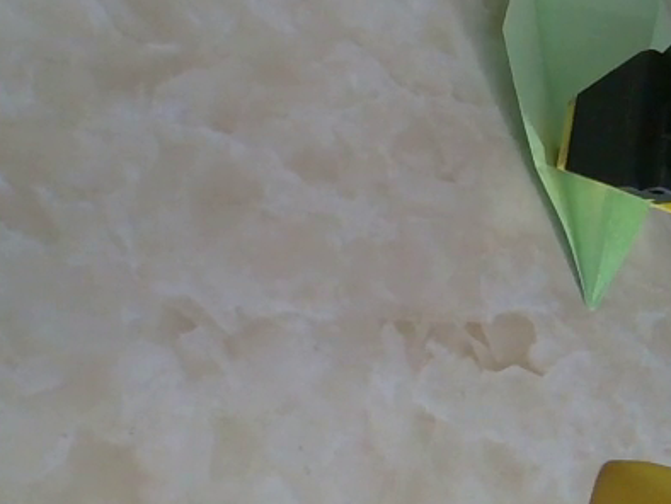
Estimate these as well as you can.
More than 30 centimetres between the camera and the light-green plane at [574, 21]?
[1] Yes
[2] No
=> 1
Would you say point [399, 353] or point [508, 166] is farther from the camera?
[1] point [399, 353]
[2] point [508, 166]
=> 2
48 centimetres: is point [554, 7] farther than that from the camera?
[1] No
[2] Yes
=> 1
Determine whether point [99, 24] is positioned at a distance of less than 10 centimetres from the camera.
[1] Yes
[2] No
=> 2
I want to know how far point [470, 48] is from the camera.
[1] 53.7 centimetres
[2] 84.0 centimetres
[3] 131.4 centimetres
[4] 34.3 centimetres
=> 4
